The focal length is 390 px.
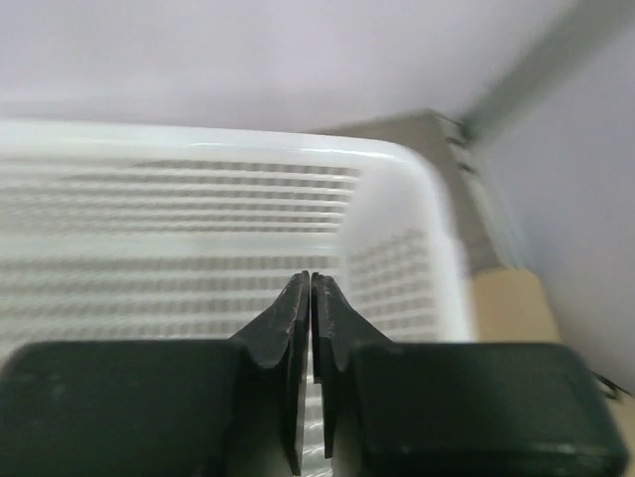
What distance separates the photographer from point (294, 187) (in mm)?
256

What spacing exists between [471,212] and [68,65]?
338 mm

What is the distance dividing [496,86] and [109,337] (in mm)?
390

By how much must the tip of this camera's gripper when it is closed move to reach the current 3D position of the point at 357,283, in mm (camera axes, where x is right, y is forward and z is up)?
(33, 152, -17)

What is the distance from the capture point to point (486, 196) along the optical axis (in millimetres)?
394

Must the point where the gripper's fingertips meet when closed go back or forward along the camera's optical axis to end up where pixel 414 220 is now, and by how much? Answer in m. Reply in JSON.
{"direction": "forward", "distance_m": 0.084}

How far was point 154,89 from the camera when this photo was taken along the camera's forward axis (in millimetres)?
251

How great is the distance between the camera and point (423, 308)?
0.22m

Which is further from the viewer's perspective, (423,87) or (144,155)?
(423,87)

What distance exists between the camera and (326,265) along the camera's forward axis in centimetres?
31.2

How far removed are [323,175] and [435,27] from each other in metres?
0.14

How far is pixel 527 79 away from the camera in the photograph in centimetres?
33.4

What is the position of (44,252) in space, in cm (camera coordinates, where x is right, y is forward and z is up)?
(-19.8, 27.8, -1.1)

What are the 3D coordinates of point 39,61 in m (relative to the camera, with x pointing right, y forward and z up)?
(-0.149, 0.204, 0.094)

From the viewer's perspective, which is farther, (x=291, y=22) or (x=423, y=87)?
(x=423, y=87)

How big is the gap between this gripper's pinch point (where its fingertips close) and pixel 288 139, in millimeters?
110

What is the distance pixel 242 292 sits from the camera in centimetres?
29.5

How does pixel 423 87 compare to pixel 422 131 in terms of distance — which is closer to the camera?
pixel 423 87

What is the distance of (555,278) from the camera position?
36.5cm

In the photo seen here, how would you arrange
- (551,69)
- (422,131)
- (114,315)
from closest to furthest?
(114,315), (551,69), (422,131)

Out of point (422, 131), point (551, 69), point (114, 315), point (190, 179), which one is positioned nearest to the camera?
point (190, 179)

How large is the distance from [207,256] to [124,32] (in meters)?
0.16

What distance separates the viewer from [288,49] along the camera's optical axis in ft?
0.82

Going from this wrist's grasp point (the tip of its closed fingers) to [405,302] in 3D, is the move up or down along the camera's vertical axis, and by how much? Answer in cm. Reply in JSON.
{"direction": "down", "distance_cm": 2.2}

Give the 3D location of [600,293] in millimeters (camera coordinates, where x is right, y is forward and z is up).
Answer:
(237, 324, -47)

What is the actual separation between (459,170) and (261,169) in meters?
0.23

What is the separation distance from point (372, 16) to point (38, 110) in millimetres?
219
